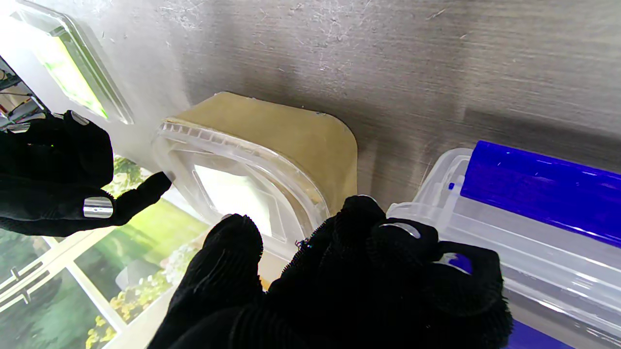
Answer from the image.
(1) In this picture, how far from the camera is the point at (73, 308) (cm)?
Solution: 35.5 centimeters
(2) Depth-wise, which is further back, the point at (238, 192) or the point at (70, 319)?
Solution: the point at (70, 319)
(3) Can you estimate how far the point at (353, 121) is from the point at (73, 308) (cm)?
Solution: 44.2 centimeters
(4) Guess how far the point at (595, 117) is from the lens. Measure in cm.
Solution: 10.3 centimeters
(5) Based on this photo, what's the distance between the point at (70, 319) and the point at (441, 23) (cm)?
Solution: 49.6 centimeters
